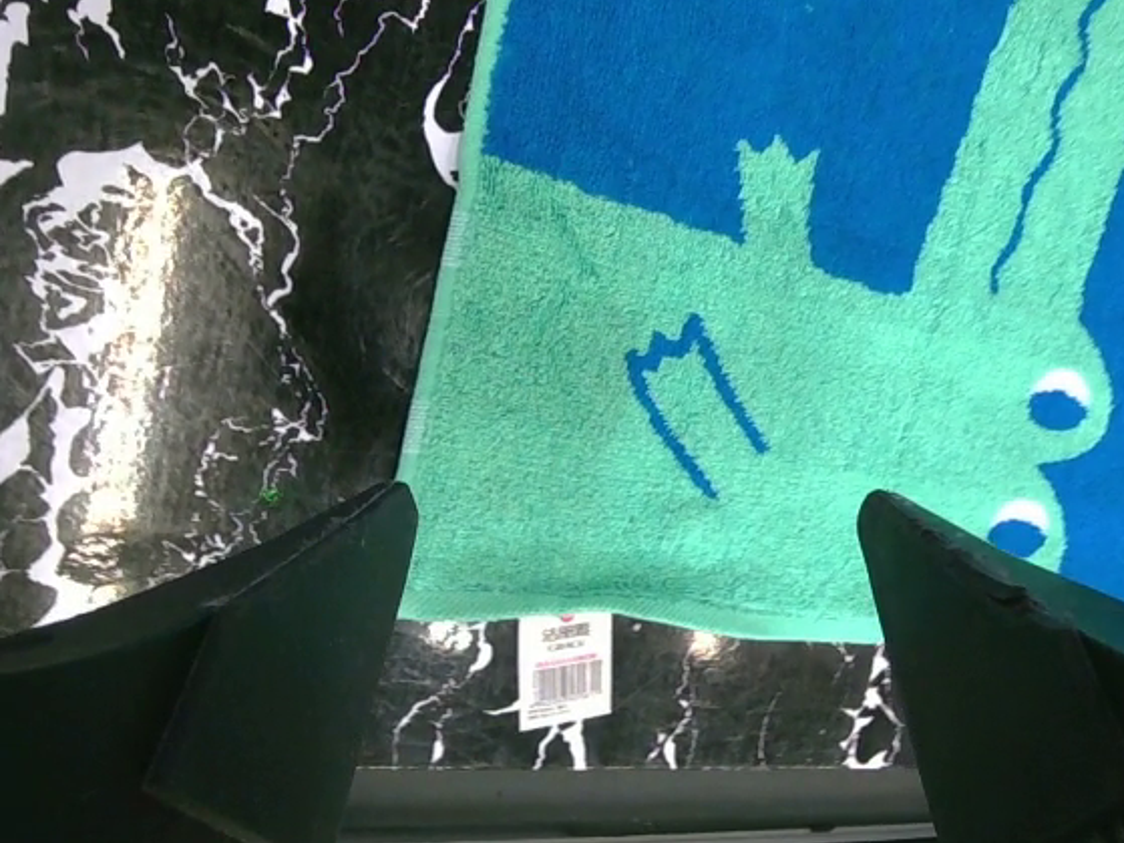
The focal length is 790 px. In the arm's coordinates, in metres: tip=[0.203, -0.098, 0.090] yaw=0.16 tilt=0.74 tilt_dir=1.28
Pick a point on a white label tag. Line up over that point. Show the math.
White label tag: at (564, 666)
Spot straight below the gripper: (532, 420)
Gap right in the image ≈ 0.009 m
Gap up in the image ≈ -0.081 m
Image right, in the arm's axes = (cos(yaw), sin(yaw)) = (cos(0.16), sin(0.16)) = (0.987, 0.159)
Image up, in the arm's axes = (-sin(yaw), cos(yaw)) = (-0.159, 0.987)
Move = gap right × image right + gap up × image up = 0.009 × (0.987, 0.159) + (-0.081) × (-0.159, 0.987) = (0.022, -0.079) m
Target = tip + move = (0.203, -0.098) + (0.022, -0.079) = (0.225, -0.177) m
Length of the move = √(0.022² + (-0.079)²) = 0.082 m
Lined up before moving (within 0.02 m)? 0.082 ≥ 0.02, so no
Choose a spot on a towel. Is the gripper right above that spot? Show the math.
Towel: at (805, 324)
Spot straight below the gripper: (532, 420)
Gap right in the image ≈ 0.089 m
Gap up in the image ≈ 0.025 m
Image right, in the arm's axes = (cos(yaw), sin(yaw)) = (cos(0.16), sin(0.16)) = (0.987, 0.159)
Image up, in the arm's axes = (-sin(yaw), cos(yaw)) = (-0.159, 0.987)
Move = gap right × image right + gap up × image up = 0.089 × (0.987, 0.159) + 0.025 × (-0.159, 0.987) = (0.084, 0.039) m
Target = tip + move = (0.203, -0.098) + (0.084, 0.039) = (0.287, -0.059) m
Length of the move = √(0.084² + 0.039²) = 0.093 m
Lined up (within 0.02 m)? 0.093 ≥ 0.02, so no
